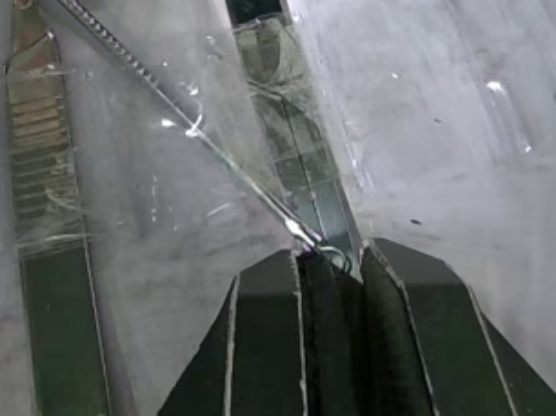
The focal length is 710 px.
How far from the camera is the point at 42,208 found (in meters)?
0.118

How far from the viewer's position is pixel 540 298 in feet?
0.389

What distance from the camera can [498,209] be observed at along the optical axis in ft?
0.412

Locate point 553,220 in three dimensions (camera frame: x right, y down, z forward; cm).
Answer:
(4.8, 0.2, 12.5)

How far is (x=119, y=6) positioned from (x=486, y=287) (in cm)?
8.3

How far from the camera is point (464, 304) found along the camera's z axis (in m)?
0.075

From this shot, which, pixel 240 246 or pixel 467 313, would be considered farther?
pixel 240 246

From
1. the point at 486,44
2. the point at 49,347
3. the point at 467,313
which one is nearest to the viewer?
the point at 467,313

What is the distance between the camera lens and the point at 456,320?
0.239ft

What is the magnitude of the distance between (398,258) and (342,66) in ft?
0.175

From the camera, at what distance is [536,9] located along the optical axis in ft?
0.456

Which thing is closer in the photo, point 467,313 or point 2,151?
point 467,313

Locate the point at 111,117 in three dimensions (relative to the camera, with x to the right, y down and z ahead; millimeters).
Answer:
(-29, -16, 124)

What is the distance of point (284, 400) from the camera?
0.064m

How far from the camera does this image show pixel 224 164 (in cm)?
12.0

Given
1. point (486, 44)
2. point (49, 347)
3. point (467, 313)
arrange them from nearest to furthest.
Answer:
point (467, 313) < point (49, 347) < point (486, 44)

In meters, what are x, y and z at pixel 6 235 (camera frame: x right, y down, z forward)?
(-0.045, 0.005, 0.118)

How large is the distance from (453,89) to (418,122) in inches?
0.40

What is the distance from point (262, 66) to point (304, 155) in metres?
0.019

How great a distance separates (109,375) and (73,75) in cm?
5.4

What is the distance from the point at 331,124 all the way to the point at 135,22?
0.135 ft

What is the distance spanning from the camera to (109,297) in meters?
0.112
